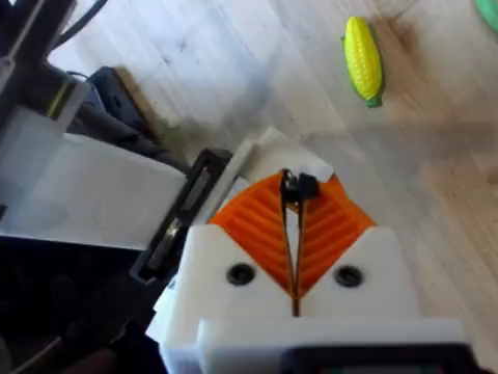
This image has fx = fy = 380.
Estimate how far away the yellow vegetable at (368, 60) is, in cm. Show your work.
Physical size: about 3.5 cm
Edges: (347, 66), (381, 58)
Size in pixels = sqrt((381 - 347)^2 + (66 - 58)^2) = 35 px
Depth = focal length * physical size / size in pixels = 380 * 3.5 / 35 = 38.0 cm
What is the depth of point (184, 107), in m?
0.457
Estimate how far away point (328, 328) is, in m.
0.098
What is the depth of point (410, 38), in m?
0.412
